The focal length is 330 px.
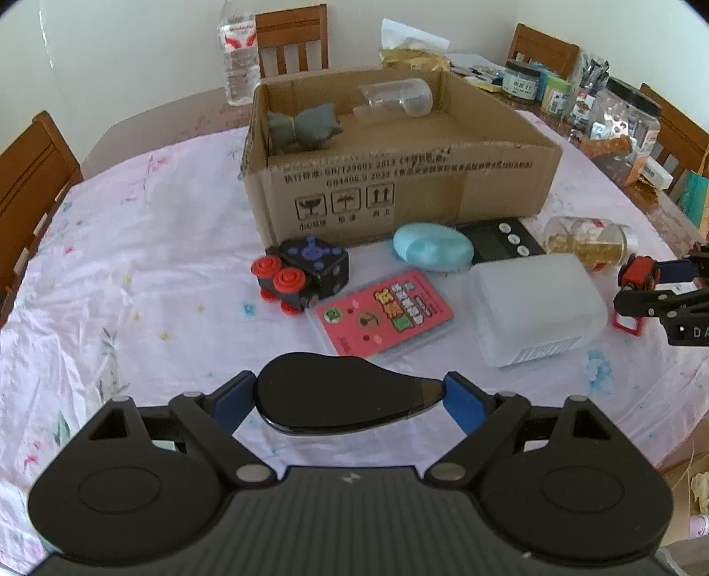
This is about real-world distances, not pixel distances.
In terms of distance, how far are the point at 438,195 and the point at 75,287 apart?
330 mm

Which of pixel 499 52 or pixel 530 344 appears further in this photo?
pixel 499 52

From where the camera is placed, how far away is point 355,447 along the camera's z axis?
164 mm

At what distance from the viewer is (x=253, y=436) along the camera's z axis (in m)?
0.167

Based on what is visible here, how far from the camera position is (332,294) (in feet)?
0.714

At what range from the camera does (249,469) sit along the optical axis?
0.198 ft

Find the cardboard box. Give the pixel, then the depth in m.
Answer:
(399,186), 0.217 m

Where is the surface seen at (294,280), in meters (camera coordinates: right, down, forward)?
(-0.034, -0.010, 0.194)

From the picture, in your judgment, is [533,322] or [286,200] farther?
[286,200]

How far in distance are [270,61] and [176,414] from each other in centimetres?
132.5

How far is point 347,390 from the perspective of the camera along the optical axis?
0.448ft

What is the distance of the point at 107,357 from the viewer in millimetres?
189

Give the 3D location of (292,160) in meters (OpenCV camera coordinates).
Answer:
(-0.057, -0.135, 0.299)

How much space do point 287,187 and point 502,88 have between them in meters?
0.580

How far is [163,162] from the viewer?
0.351 meters

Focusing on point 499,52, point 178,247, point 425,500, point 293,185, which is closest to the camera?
point 425,500

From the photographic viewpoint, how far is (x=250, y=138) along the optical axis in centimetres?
21.5

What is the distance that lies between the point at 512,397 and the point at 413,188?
165 mm
